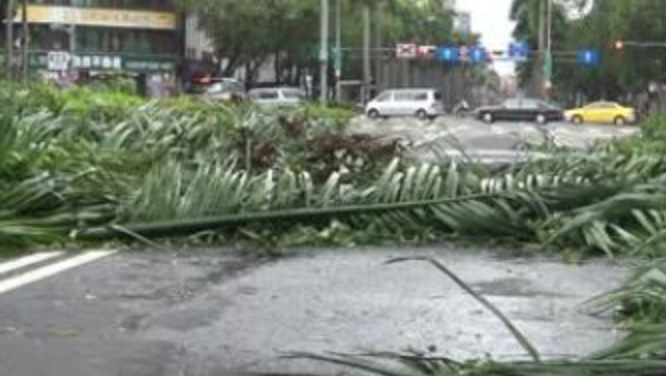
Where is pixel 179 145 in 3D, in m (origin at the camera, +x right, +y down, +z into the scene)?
(-1.51, -0.43, 13.68)

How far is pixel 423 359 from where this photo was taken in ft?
19.2

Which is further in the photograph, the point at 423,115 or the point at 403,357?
the point at 423,115

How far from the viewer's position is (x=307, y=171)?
11.7 m

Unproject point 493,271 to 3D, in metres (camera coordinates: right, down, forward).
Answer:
(1.09, 0.57, 9.31)

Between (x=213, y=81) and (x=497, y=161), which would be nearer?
(x=497, y=161)

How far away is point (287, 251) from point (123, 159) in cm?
277

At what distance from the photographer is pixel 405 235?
423 inches

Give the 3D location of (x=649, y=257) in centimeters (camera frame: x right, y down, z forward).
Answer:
(200, 44, 858)

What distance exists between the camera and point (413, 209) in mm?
10538

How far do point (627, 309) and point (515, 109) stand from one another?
6083 centimetres

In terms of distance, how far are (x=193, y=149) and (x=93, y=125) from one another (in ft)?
5.61

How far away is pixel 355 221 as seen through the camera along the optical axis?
417 inches

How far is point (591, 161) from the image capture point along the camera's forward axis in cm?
1138

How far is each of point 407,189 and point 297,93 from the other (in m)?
52.3

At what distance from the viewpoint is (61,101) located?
1839 centimetres

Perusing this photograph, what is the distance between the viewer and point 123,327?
7138mm

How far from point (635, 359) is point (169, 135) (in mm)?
9227

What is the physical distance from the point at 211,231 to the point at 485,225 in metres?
2.08

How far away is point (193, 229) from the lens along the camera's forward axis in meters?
10.4

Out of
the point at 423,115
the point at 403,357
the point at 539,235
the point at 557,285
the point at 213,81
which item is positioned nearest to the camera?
the point at 403,357

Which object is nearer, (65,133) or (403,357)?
(403,357)

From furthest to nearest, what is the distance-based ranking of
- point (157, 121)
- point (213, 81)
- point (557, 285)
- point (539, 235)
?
point (213, 81), point (157, 121), point (539, 235), point (557, 285)
